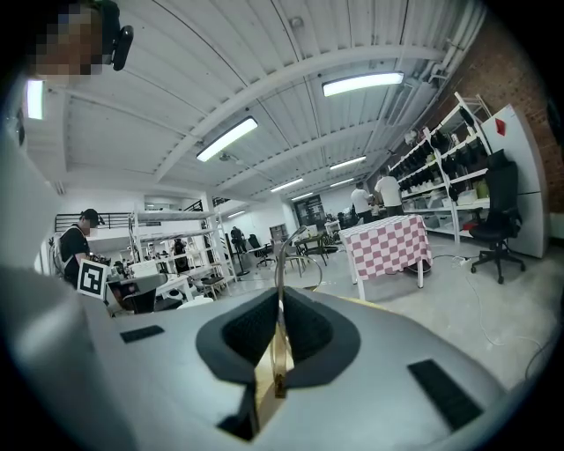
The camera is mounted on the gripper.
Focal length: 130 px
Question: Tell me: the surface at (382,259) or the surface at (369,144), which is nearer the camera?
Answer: the surface at (382,259)

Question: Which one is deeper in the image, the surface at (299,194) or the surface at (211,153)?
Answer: the surface at (299,194)

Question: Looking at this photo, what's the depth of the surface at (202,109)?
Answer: approx. 1.37 m

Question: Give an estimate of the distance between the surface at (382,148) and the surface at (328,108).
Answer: approx. 3.27 m

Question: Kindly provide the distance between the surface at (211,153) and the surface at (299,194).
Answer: approx. 3.61 m

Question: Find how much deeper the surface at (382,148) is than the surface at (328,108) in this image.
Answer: approx. 1.73 m

